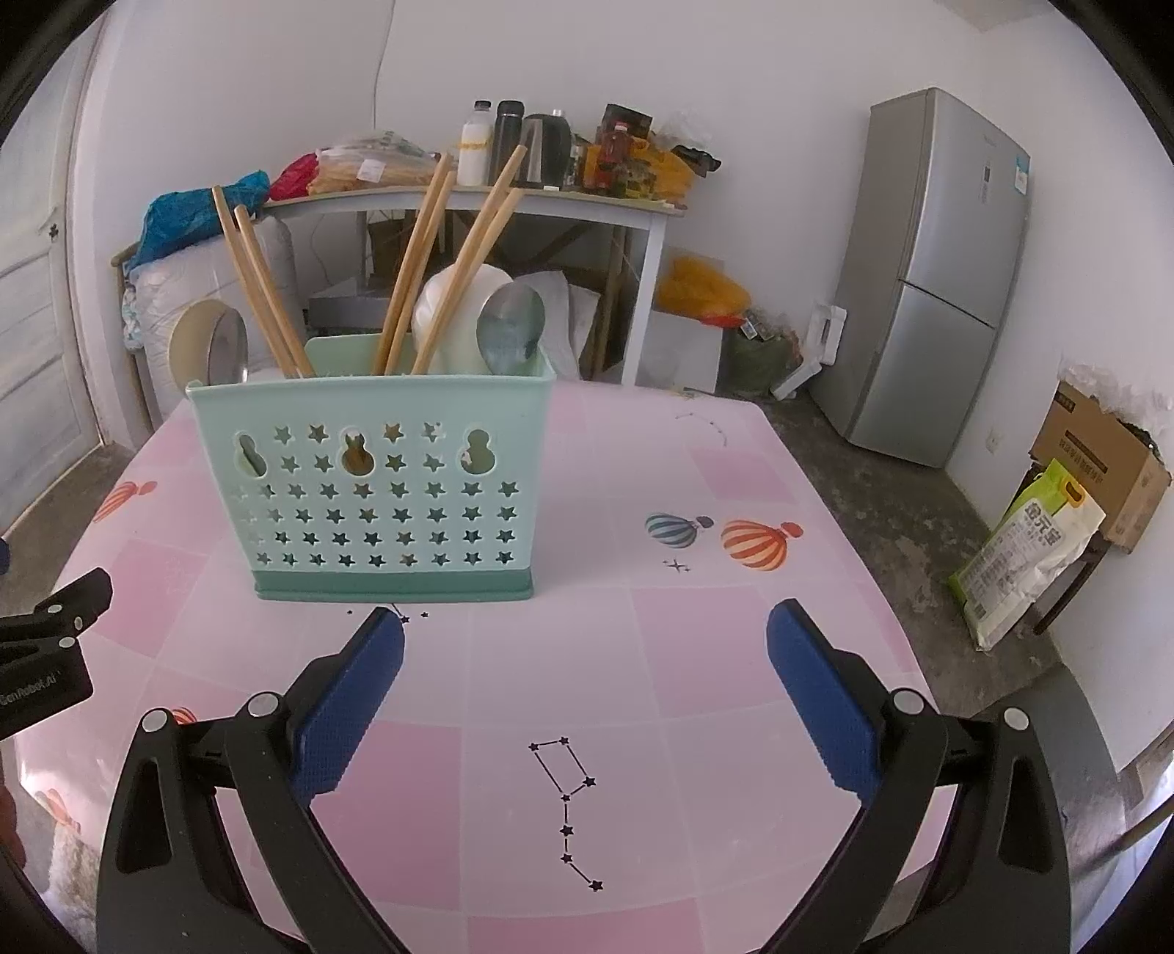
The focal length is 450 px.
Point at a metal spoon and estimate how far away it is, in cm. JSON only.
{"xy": [513, 330], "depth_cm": 20.4}
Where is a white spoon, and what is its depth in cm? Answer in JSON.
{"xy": [472, 299], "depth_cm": 21.2}
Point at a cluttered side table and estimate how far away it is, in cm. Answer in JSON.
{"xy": [469, 197], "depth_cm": 79.7}
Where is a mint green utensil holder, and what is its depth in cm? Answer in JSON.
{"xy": [382, 481], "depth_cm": 20.7}
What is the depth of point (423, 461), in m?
0.206
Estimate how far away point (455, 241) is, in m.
1.905
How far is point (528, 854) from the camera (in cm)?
14.6
